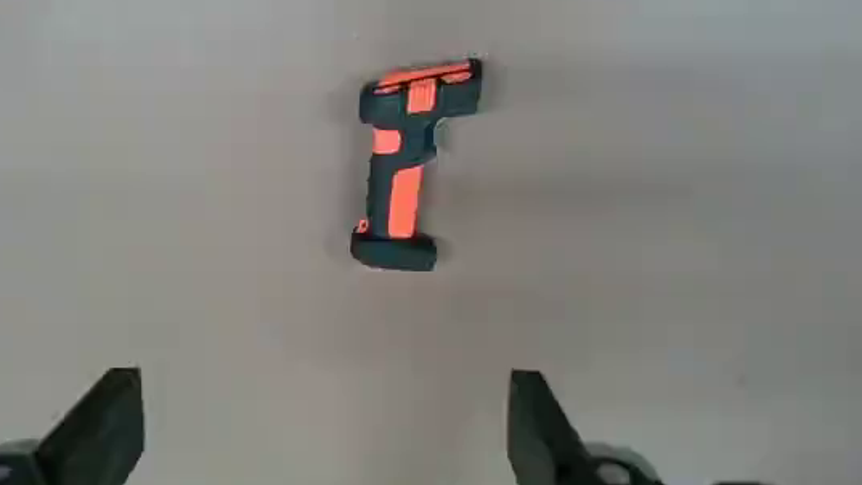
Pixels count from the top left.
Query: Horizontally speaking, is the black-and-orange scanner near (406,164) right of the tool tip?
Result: Yes.
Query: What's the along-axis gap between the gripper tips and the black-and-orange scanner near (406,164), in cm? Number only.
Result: 38.1
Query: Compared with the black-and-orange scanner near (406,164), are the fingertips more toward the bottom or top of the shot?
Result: Bottom.
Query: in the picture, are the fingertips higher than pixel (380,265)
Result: No.
